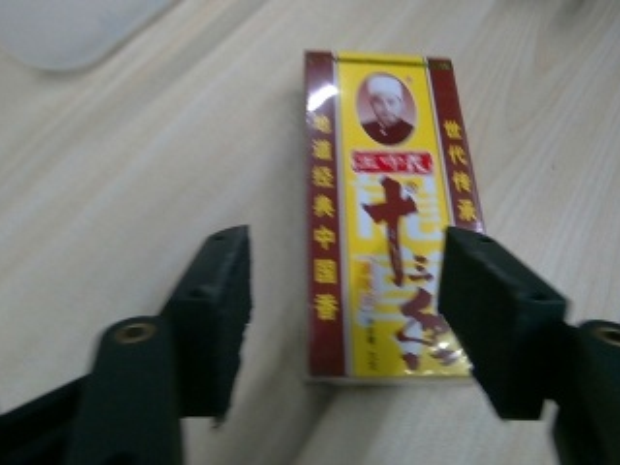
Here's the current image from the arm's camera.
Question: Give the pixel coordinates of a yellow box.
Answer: (384, 217)

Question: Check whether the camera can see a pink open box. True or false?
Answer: false

